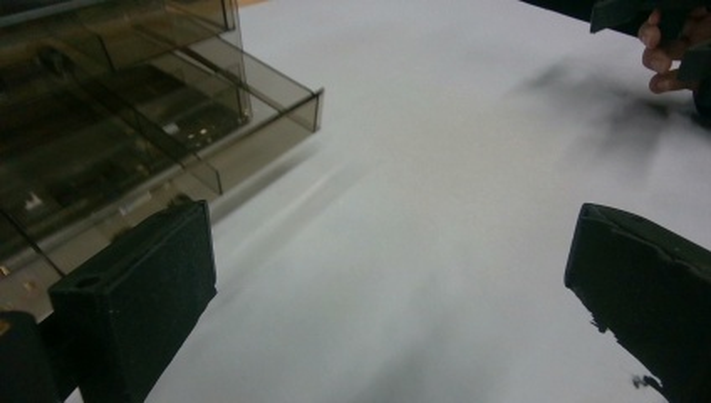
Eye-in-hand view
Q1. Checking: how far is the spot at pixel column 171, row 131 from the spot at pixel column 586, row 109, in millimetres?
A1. It's about 361 millimetres.

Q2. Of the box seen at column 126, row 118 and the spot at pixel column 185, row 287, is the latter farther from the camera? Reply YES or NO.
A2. NO

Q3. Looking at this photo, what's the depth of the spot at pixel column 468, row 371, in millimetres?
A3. Approximately 173 millimetres.

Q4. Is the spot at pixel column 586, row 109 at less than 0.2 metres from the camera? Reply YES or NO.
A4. NO

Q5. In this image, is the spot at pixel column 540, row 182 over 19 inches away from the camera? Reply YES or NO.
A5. NO

